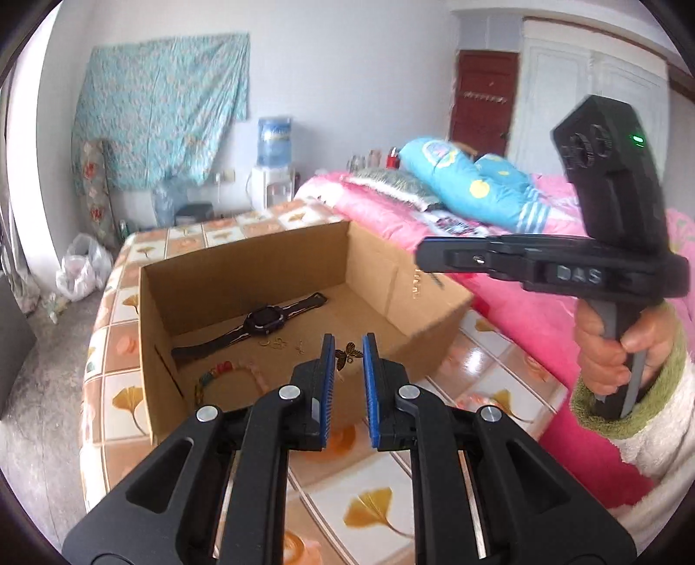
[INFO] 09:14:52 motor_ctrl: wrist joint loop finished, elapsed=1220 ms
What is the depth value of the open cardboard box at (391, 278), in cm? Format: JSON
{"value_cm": 35.2}
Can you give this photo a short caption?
Gripper reaching toward jewelry in an open box
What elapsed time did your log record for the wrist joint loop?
1220 ms
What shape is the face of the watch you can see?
Round
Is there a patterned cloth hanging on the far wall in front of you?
Yes, a patterned cloth is hanging on the far wall.
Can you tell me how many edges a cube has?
A cube has 12 edges.
